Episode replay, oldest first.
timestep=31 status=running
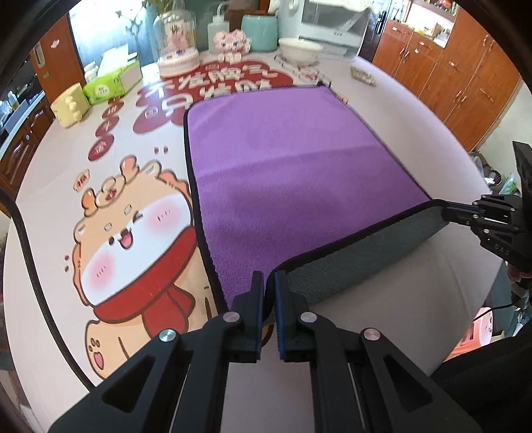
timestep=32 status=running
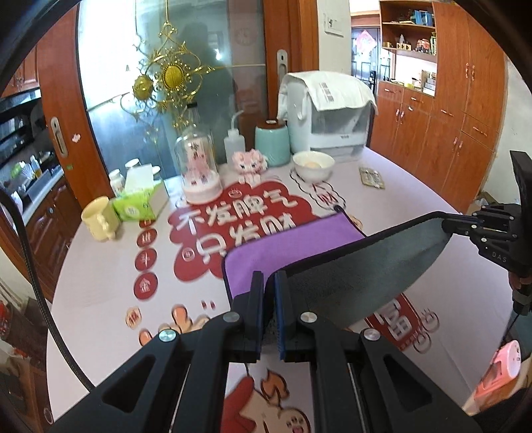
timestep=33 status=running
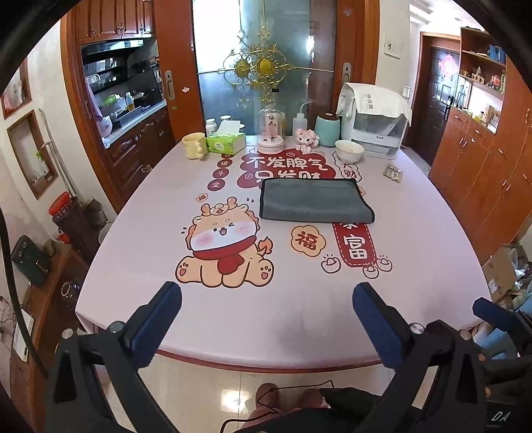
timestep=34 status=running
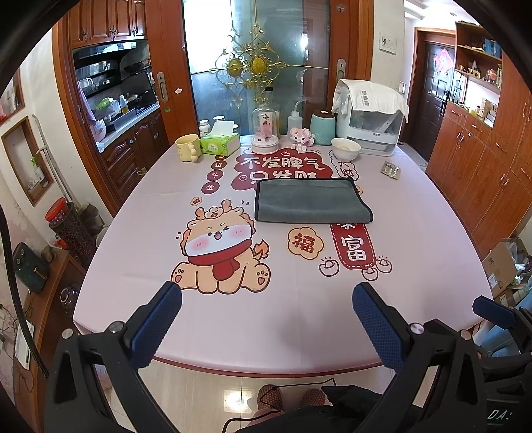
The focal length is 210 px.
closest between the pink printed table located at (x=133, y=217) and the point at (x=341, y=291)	The point at (x=341, y=291)
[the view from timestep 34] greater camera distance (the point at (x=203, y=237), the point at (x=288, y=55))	The point at (x=288, y=55)
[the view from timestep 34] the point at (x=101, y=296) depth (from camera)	35.3cm
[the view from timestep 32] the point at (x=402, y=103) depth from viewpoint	143.5cm
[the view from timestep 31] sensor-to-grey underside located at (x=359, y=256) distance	15.1cm
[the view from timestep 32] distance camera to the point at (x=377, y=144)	200.0cm
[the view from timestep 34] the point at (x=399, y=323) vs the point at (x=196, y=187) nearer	The point at (x=399, y=323)
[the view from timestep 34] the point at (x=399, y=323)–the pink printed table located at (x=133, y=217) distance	66.0cm
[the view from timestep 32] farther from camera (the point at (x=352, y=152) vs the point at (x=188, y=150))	The point at (x=352, y=152)
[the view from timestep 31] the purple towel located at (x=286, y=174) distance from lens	22.7cm
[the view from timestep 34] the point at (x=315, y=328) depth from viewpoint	32.2cm
